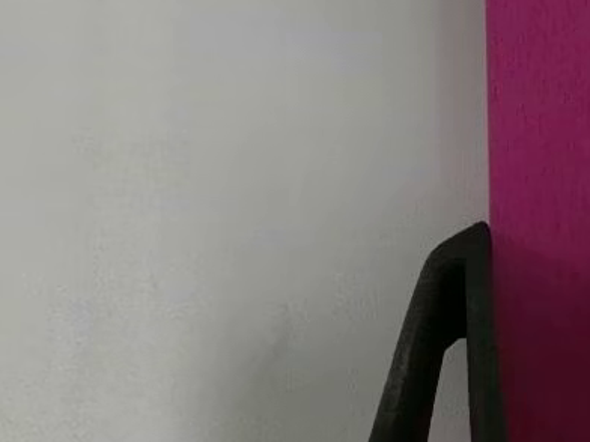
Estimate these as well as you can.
The pink strip and the point at column 106, row 148: which is further from the camera? Reply in plain English. If it isn't there, say 'absent'.

The point at column 106, row 148, I'd say.

